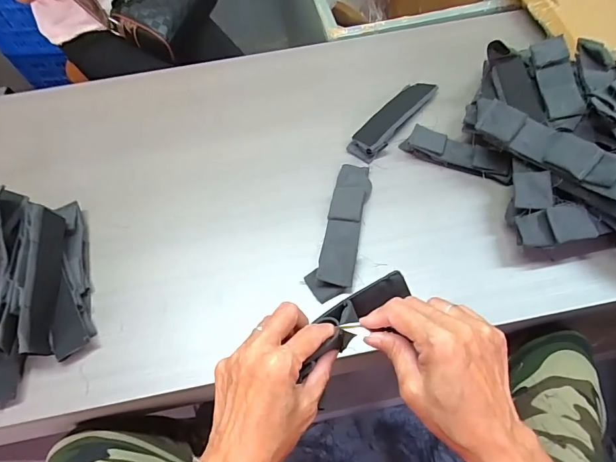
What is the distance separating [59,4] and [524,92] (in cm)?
93.8

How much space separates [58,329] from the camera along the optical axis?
0.493m

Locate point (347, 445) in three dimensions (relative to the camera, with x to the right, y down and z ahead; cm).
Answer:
(11.0, 58.4, 104.0)

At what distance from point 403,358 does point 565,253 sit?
0.330 metres

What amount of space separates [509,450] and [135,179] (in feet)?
1.925

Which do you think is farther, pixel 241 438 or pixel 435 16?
pixel 435 16

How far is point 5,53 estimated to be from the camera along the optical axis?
1624 mm

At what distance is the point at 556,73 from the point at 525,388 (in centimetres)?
42.9

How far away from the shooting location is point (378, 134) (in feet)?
1.940

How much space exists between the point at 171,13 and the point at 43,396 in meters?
0.741

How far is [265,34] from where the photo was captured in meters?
1.805

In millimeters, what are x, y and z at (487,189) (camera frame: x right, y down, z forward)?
(259, -59, 531)

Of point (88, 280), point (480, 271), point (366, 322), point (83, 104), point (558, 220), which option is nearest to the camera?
point (366, 322)

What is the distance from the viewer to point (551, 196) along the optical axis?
0.448 metres

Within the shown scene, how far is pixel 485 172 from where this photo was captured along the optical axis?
53.3 centimetres

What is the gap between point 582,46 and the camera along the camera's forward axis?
1.681ft

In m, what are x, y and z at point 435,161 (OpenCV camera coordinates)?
(0.194, -0.105, 0.568)

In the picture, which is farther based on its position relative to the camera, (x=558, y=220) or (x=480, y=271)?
(x=480, y=271)

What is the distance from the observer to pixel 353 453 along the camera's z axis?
1027 mm

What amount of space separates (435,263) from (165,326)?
1.174 feet

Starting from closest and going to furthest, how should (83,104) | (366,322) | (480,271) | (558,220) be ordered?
(366,322), (558,220), (480,271), (83,104)

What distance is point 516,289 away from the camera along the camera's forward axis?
0.458 meters

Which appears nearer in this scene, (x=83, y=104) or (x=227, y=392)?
(x=227, y=392)
